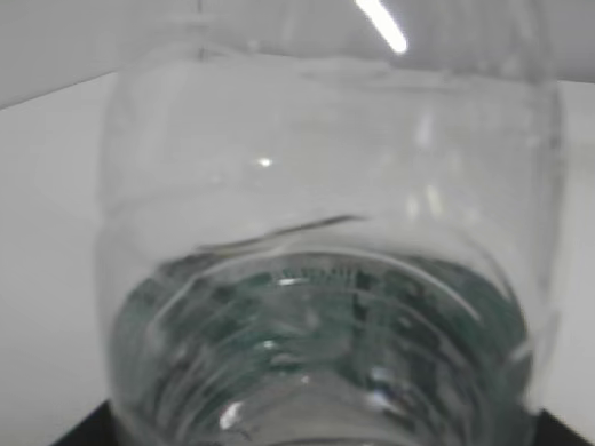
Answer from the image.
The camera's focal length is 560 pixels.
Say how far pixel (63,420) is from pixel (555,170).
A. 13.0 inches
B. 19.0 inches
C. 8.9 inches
A.

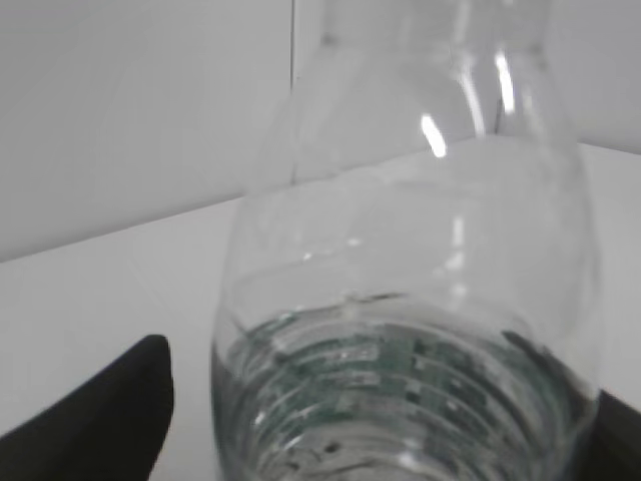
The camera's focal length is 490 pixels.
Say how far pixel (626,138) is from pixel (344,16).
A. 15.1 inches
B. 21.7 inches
A.

